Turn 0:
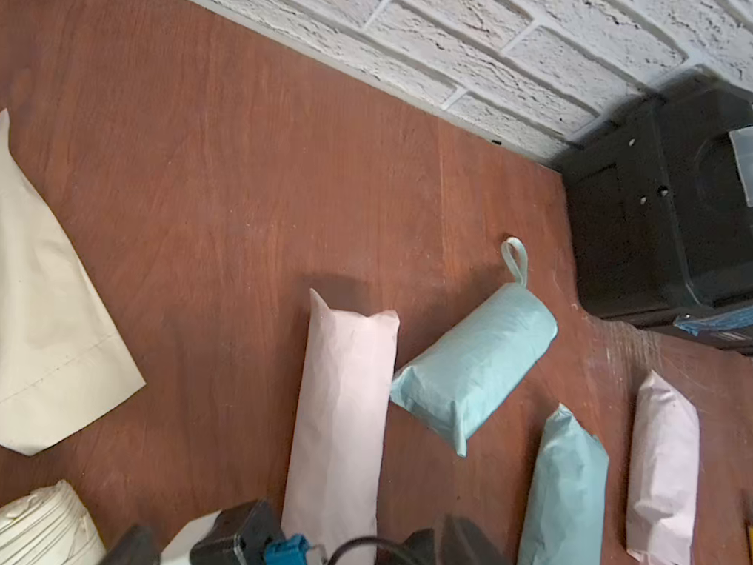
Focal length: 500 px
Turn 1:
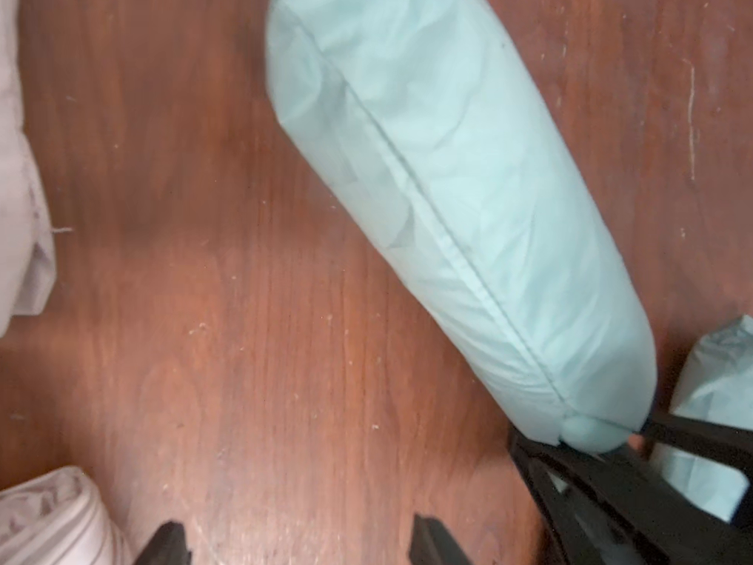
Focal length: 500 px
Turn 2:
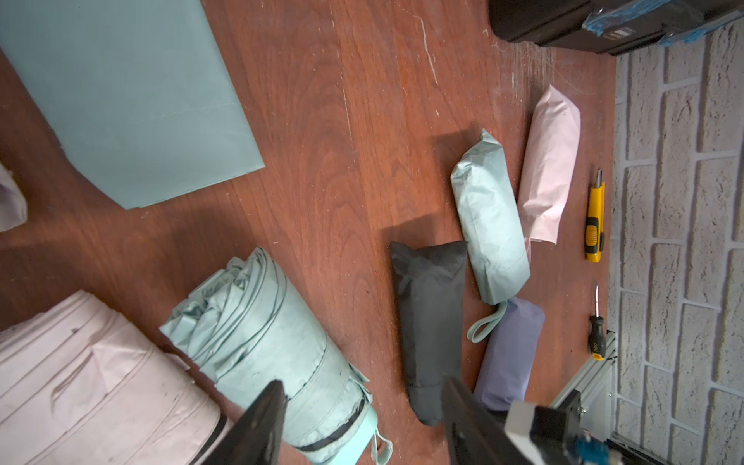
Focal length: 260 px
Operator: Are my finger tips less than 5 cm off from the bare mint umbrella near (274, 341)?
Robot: No
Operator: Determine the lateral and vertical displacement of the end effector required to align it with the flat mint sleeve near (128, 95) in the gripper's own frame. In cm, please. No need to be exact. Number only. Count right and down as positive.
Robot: (-12, -9)
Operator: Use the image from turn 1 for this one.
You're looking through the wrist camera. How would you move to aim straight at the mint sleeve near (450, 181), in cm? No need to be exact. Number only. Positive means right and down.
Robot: (4, -5)
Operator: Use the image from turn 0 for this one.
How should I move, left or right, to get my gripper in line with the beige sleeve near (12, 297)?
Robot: left
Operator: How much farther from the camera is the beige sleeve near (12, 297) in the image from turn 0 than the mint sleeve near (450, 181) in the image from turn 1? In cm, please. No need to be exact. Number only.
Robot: 14
